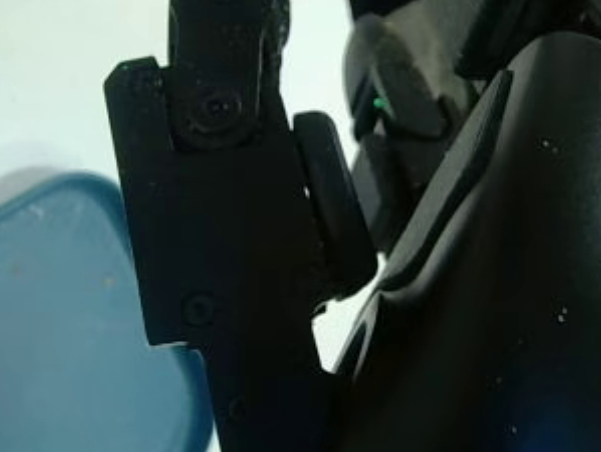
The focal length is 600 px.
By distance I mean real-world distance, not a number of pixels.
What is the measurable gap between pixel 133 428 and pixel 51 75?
0.530 feet

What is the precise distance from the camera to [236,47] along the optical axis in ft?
0.261

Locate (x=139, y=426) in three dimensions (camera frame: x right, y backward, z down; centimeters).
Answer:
(-7.4, -29.6, 9.2)

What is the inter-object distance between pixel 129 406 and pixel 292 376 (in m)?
0.239

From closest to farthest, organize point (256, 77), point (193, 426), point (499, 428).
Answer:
1. point (499, 428)
2. point (256, 77)
3. point (193, 426)

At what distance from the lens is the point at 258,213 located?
76mm

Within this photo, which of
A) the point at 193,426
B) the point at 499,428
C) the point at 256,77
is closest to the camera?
the point at 499,428

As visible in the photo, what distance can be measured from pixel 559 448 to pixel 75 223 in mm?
242

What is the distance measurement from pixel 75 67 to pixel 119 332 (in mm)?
120

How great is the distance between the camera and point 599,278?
0.060 metres

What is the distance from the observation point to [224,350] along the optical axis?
74mm

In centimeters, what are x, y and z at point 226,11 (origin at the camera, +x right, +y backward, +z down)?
(-1.0, -8.0, -2.9)

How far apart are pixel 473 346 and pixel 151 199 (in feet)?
0.137

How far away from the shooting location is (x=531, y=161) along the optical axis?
64 millimetres

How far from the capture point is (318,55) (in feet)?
1.496

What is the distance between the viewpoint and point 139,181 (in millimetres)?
77

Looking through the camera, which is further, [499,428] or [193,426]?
[193,426]

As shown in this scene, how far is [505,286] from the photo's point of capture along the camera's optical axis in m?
0.060

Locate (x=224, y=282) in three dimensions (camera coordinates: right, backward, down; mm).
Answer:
(-9, -75, 7)

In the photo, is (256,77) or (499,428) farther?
(256,77)

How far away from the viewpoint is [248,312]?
0.075 meters

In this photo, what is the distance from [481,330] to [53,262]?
0.229 meters
